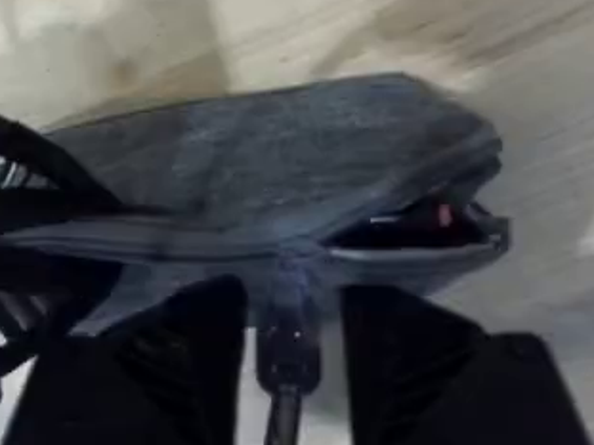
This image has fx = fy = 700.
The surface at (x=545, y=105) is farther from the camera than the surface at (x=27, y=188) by 56 millimeters.
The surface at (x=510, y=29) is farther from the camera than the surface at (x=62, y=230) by 53 millimeters.
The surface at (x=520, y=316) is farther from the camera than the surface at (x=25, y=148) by 75 millimeters.
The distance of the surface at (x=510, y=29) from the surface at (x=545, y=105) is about 30 millimeters.
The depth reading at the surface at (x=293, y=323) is 202 millimeters.
